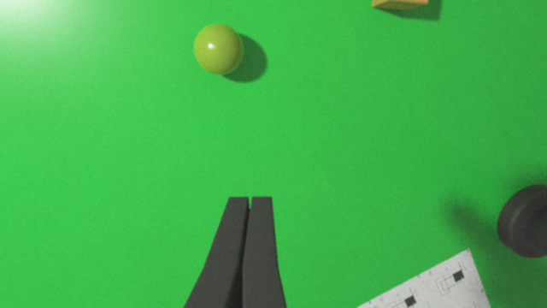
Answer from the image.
For this image, determine the depth of the ball at [219, 49].
Options: 269 mm | 130 mm
=> 269 mm
For this image, determine the depth of the spot at [290, 243].
Options: 373 mm | 264 mm | 187 mm | 132 mm
=> 373 mm
For this image, determine the depth of the spot at [189, 61].
Options: 309 mm | 165 mm
=> 309 mm
For this image, determine the depth of the spot at [18, 70].
Options: 609 mm | 292 mm | 67 mm | 140 mm
=> 292 mm
For this image, determine the depth of the spot at [402, 86].
Options: 156 mm | 343 mm
=> 343 mm
